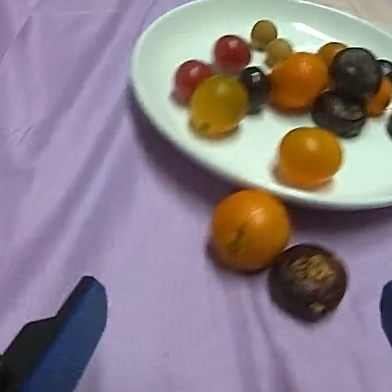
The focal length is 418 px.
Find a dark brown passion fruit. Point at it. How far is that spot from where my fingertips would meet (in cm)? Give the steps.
Where the fingertips would meet: pixel (240, 277), depth ≈ 13.1 cm
Dark brown passion fruit: pixel (308, 281), depth ≈ 19.9 cm
Forward = object depth − fingertip depth = 19.9 − 13.1 = 6.8 cm
Right of the fingertips ≈ 3.3 cm
Down from the fingertips ≈ 2.1 cm
Straight-line distance = √(forward² + right² + down²) = √(6.8² + 3.3² + 2.1²) = 7.8 cm
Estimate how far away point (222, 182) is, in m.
0.259
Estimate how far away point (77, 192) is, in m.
0.229
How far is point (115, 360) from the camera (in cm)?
17.1
